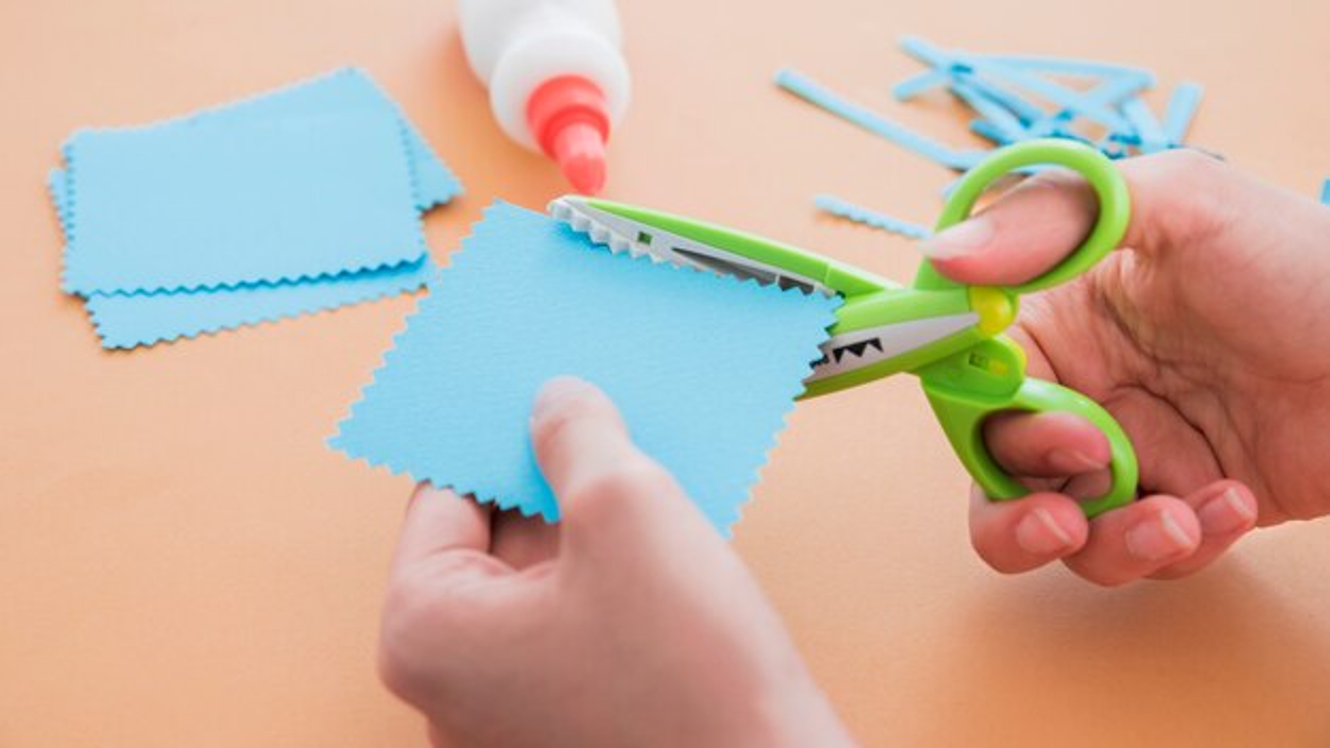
**please estimate depth for the bottle nozzle at x=572, y=128**
Approx. 56.4 cm

**Tell me how far it is between the green plastic grip at x=1008, y=394 and the spot at x=143, y=115.**
Approx. 30.9 cm

**Estimate the camera's range to the stack of blue paper at x=249, y=211.**
Approx. 57.6 cm

**Do you think the blue textured paper at x=602, y=336 or the spot at x=143, y=115 is closer to the camera?**
The blue textured paper at x=602, y=336

**distance camera the green plastic grip at x=1008, y=394**
Approx. 45.7 cm

**Camera-to-scissors range?**
Approx. 44.7 cm

**The spot at x=1235, y=385 closer than 100 cm to the lens? True or false?**
True

